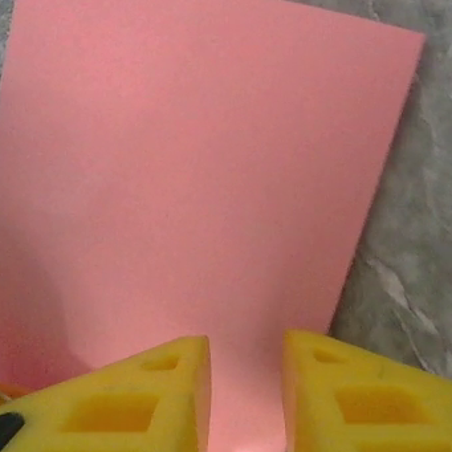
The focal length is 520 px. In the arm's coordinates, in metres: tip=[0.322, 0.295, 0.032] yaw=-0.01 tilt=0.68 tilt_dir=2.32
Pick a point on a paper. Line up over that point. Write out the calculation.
Paper: pixel (186, 175)
Going straight down, the gripper lands at: (281, 336)
Gap right in the image ≈ -0.021 m
Gap up in the image ≈ 0.033 m
Image right, in the arm's axes = (cos(yaw), sin(yaw)) = (cos(-0.01), sin(-0.01)) = (1.000, -0.010)
Image up, in the arm's axes = (-sin(yaw), cos(yaw)) = (0.010, 1.000)
Move = gap right × image right + gap up × image up = -0.021 × (1.000, -0.010) + 0.033 × (0.010, 1.000) = (-0.021, 0.033) m
Target = tip + move = (0.322, 0.295) + (-0.021, 0.033) = (0.301, 0.328) m
Distance to move = √((-0.021)² + 0.033²) = 0.039 m
Lined up to begin with (within 0.02 m)? 0.039 ≥ 0.02, so no
